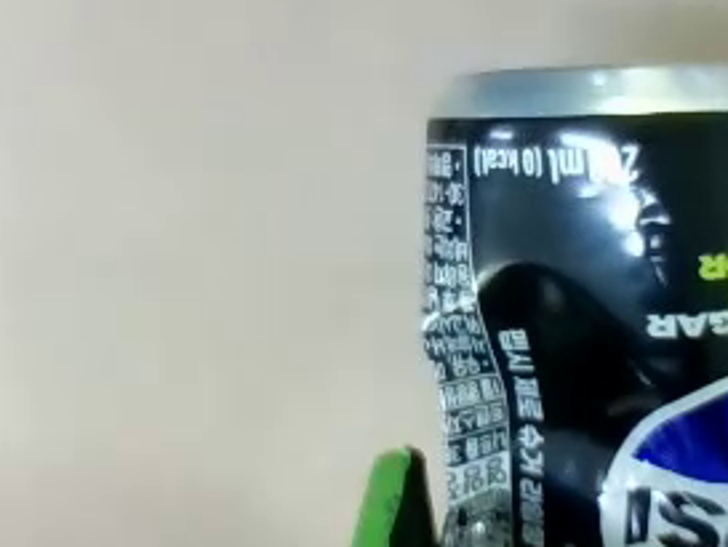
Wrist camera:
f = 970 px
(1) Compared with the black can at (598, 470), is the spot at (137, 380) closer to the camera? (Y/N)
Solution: N.
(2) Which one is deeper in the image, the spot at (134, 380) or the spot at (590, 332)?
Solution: The spot at (134, 380).
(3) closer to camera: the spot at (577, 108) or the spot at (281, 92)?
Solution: The spot at (577, 108).
